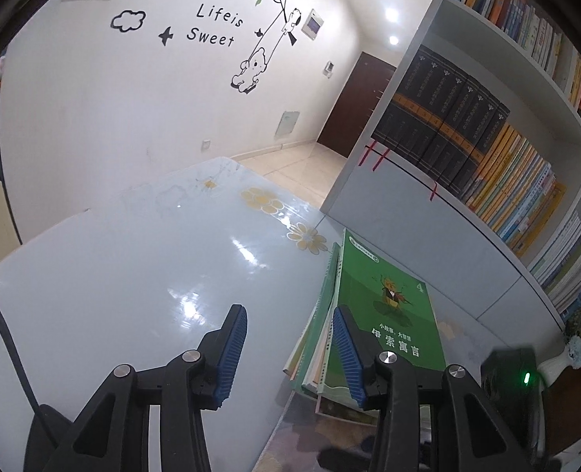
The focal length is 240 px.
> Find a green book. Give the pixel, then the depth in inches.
[388, 320], 9.0 inches
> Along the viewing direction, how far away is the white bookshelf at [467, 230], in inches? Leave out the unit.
15.5
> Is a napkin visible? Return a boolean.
False
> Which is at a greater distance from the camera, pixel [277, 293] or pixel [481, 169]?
pixel [481, 169]
